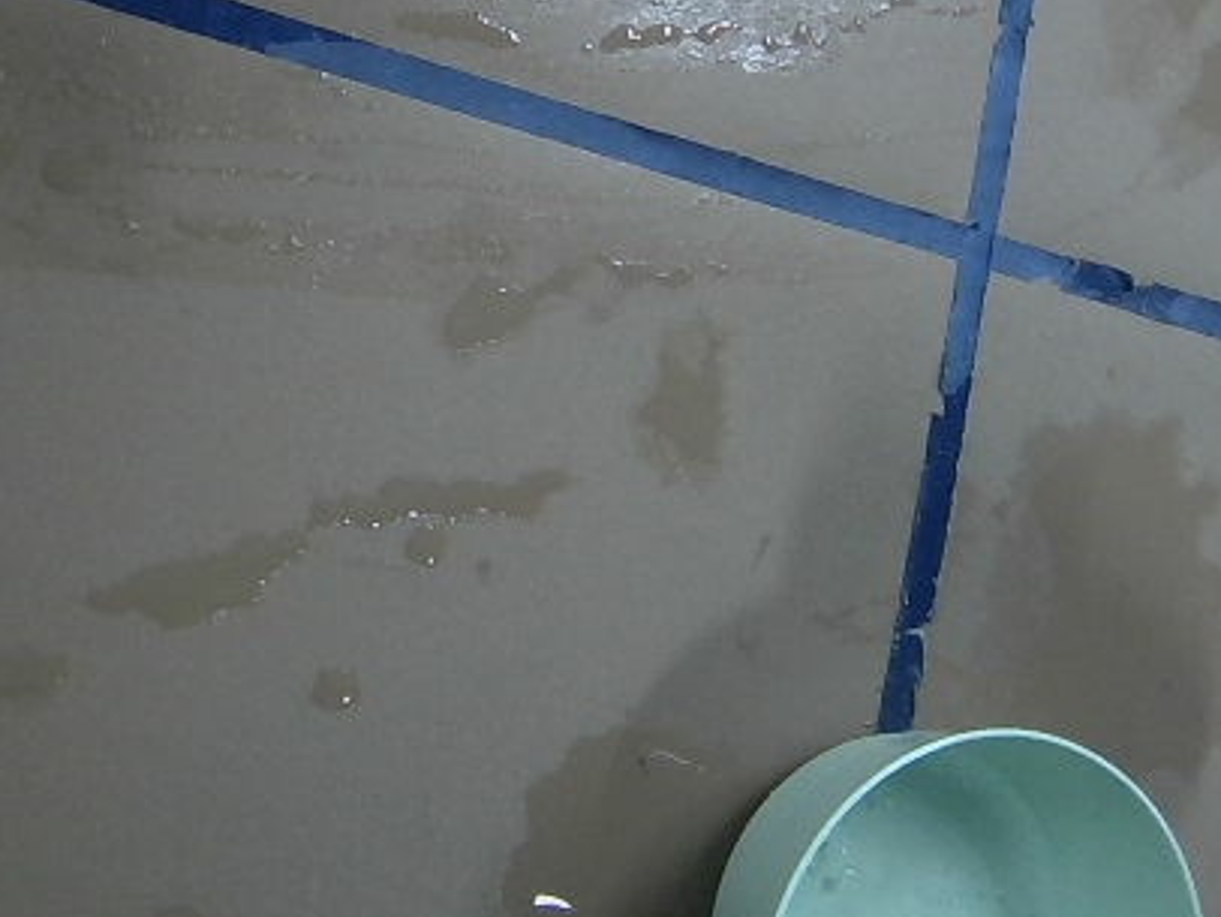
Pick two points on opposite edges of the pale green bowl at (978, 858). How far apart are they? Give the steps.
Real size ≈ 10.5 cm
Edge pixels: (732, 856), (1180, 856)
Apparent size = 1180 - 732 = 448 px
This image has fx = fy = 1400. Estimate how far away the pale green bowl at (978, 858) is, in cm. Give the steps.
Depth = focal length * real size / apparent size = 1400 * 10.5 / 448 = 32.8 cm
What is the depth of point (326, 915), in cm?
31.0
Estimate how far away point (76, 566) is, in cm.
29.9
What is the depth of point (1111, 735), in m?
0.38
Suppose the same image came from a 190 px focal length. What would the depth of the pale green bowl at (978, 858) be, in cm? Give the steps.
Depth = focal length * real size / apparent size = 190 * 10.5 / 448 = 4.5 cm
